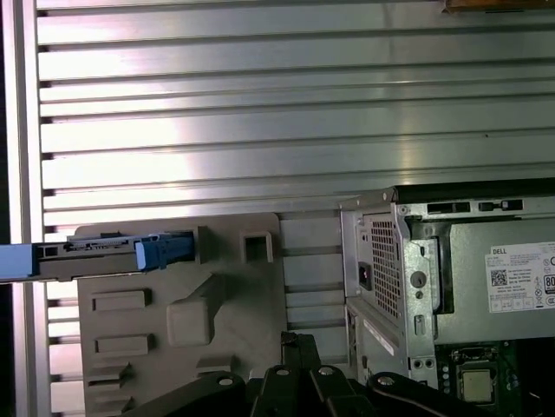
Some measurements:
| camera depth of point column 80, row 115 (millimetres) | 374 |
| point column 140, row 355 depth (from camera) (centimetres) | 35.9 |
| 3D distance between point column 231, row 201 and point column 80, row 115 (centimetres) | 19.2 |
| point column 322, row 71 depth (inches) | 15.0 |
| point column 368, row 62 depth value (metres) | 0.383 |
